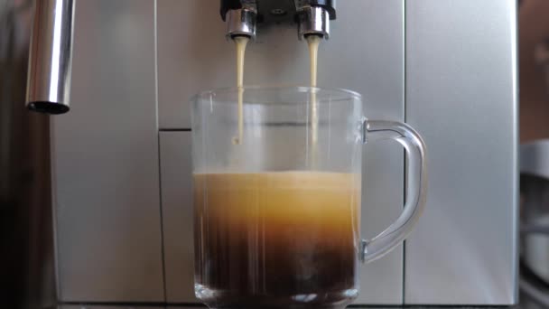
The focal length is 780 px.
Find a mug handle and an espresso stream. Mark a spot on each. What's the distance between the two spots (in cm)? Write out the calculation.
Mug handle: at (413, 184), depth ≈ 37.1 cm
Espresso stream: at (240, 83), depth ≈ 38.0 cm
Gap across the image ≈ 9.6 cm
Depth gap = 38.0 − 37.1 = 0.9 cm
Total distance = √(gap across the image² + depth gap²) = √(9.6² + 0.9²) = 9.6 cm
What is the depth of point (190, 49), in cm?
41.3
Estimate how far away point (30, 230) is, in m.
0.482
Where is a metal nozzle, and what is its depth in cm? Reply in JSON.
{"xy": [313, 22], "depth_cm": 36.3}
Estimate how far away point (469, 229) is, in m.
0.402
